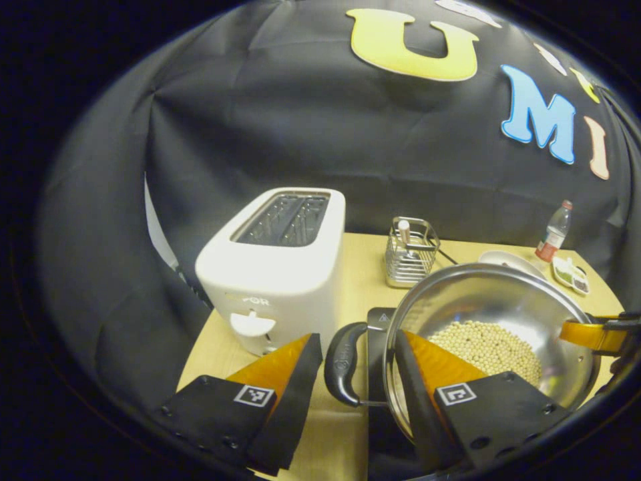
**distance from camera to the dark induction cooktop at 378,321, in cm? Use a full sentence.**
The dark induction cooktop at 378,321 appears at a camera distance of 24.9 centimeters.

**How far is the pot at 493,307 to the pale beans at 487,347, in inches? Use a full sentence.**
The distance from the pot at 493,307 to the pale beans at 487,347 is 2.6 inches.

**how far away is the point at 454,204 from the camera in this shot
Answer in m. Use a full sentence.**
The range from the camera to the point at 454,204 is 0.454 meters.

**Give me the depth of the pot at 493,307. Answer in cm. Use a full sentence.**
The distance between the lens and the pot at 493,307 is 19.2 centimeters.

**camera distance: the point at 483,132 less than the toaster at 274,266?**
No

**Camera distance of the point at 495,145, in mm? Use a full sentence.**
From the viewpoint of this photo, the point at 495,145 is 346 millimeters away.

